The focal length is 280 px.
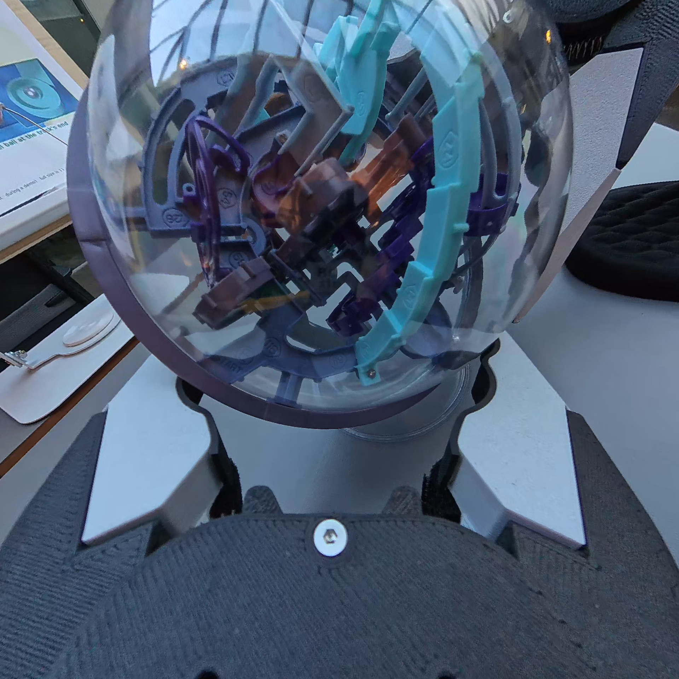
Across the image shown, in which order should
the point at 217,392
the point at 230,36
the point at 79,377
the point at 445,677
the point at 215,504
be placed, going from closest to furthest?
the point at 445,677
the point at 230,36
the point at 217,392
the point at 215,504
the point at 79,377

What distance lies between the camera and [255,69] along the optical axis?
6.4 cm

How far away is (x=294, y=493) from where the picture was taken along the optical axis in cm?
16.5

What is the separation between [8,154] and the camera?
0.239m

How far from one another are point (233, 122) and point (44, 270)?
4.191 feet

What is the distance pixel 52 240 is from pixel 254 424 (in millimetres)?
4705

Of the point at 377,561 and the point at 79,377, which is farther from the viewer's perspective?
the point at 79,377

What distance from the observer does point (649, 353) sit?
16.3 cm

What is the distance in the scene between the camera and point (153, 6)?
0.206ft

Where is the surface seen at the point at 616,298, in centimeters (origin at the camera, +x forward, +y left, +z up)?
(19.2, -18.7, 2.8)

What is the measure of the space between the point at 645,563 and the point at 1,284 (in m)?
1.350

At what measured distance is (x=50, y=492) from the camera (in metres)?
0.061

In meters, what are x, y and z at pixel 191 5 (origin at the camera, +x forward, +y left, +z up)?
(0.063, 0.033, 0.073)

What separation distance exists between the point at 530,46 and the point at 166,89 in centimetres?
8.6

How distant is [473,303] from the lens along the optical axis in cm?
8.3

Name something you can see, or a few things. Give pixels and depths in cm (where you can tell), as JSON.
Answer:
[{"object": "white card", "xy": [55, 367], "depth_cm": 32.7}, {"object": "black mesh cushion", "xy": [632, 238]}, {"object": "maze ball", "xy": [319, 205], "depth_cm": 7.0}, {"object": "grey table", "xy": [606, 386], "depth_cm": 15.8}, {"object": "clear ring stand", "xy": [422, 422]}]

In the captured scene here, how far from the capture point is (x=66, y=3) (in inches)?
115.48

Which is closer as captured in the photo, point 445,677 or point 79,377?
point 445,677
